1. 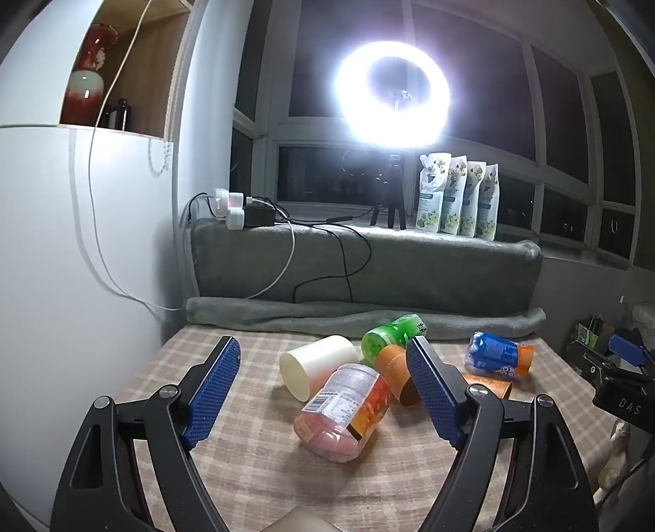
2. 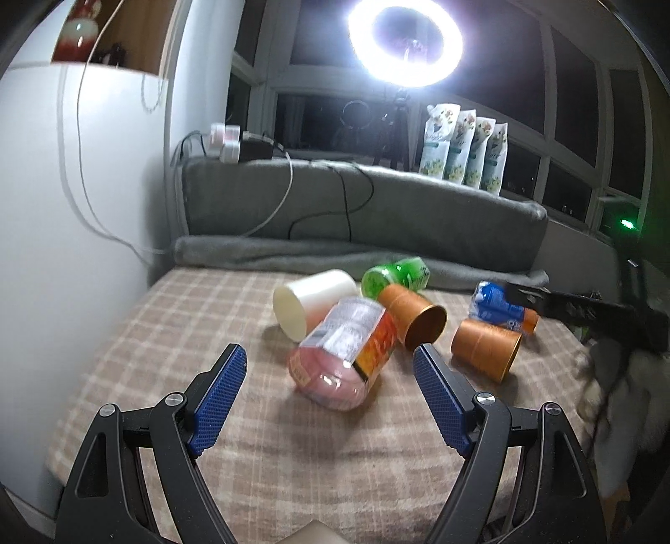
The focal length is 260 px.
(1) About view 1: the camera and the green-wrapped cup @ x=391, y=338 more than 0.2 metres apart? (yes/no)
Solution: Yes
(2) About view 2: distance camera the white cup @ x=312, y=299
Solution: Depth: 0.293 metres.
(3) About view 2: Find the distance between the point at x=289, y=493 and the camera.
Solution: Close to 0.151 metres.
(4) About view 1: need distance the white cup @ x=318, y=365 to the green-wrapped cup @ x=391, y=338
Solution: Straight line: 0.137 metres.
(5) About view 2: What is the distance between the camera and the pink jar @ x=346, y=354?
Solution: I'd estimate 0.202 metres.
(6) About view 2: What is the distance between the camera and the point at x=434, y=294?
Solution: I'd say 0.459 metres.
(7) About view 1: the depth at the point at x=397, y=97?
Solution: The camera is 0.524 metres from the point at x=397, y=97.
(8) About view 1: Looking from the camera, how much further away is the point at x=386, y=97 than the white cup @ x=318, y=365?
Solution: Close to 0.208 metres.
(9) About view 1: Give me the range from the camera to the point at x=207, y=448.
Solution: The point at x=207, y=448 sits about 0.217 metres away.
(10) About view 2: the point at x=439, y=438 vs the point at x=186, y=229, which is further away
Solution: I'd go with the point at x=186, y=229.
